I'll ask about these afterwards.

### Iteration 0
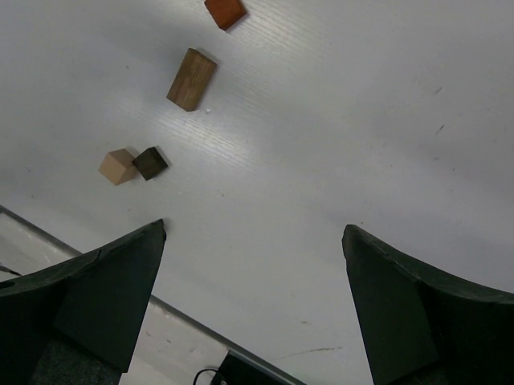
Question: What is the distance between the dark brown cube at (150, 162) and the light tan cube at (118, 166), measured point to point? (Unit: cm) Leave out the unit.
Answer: 3.7

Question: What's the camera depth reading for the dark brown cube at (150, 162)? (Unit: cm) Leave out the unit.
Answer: 37.6

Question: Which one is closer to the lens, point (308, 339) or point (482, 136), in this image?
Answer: point (482, 136)


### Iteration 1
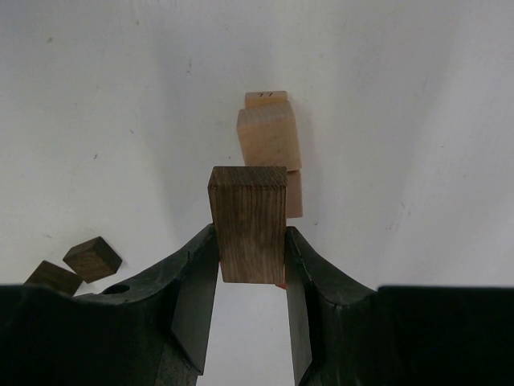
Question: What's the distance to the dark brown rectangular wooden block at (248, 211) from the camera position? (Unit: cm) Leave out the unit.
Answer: 12.5

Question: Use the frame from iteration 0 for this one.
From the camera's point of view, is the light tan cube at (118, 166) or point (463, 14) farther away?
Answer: light tan cube at (118, 166)


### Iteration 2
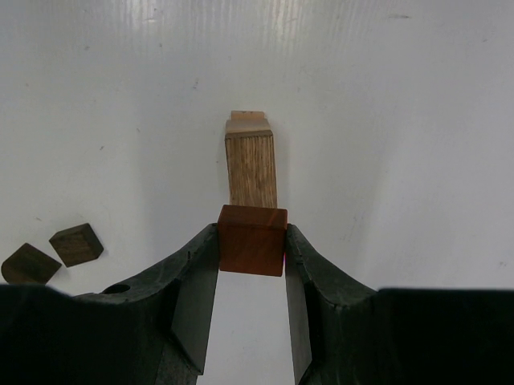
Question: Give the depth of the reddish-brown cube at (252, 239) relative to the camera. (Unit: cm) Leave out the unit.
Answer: 13.5

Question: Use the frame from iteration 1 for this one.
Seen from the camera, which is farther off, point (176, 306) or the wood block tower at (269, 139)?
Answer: wood block tower at (269, 139)


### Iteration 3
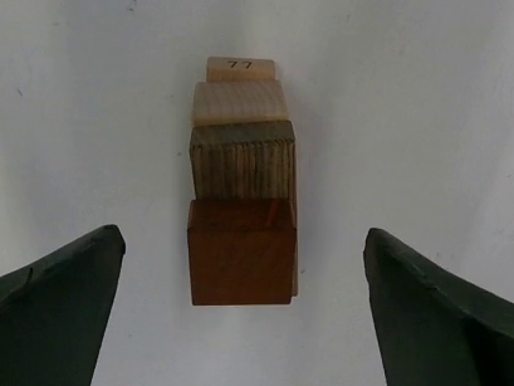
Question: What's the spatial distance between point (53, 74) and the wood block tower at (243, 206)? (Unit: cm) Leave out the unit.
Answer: 9.6

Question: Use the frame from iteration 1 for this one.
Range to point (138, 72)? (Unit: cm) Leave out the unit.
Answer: 18.1

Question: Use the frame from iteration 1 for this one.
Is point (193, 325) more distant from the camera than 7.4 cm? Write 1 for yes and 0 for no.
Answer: 1

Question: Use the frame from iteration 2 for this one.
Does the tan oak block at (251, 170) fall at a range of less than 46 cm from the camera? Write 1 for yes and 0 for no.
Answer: 1

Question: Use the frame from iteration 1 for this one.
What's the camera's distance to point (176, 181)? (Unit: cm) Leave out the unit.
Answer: 22.0

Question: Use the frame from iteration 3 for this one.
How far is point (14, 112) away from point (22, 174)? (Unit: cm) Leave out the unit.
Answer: 2.8

